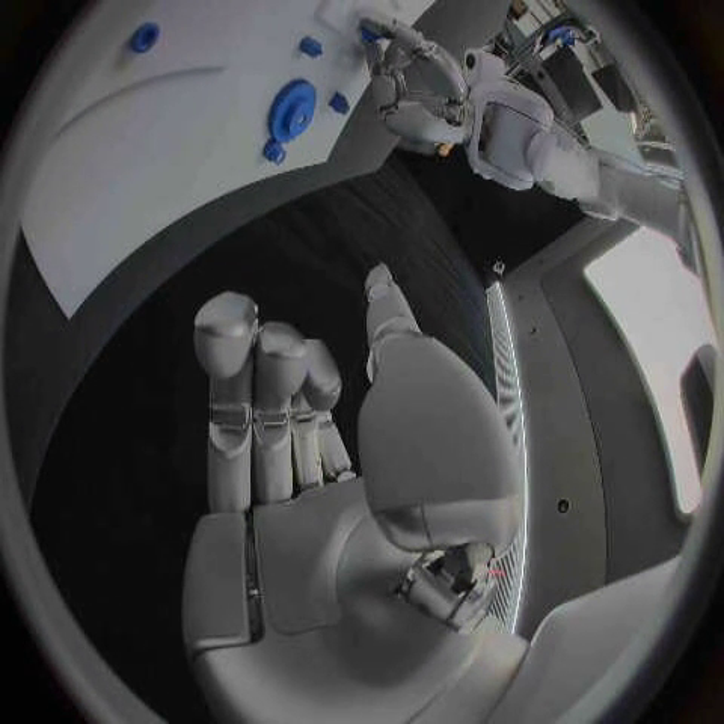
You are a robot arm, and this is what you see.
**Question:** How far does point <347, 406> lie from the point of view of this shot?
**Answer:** 712 millimetres

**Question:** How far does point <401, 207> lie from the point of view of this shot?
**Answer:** 1537 millimetres

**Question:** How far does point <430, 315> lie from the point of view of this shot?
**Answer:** 1239 millimetres

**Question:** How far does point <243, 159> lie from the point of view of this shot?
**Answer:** 153 millimetres

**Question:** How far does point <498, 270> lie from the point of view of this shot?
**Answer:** 2252 millimetres

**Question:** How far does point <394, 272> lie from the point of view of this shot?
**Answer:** 1140 millimetres

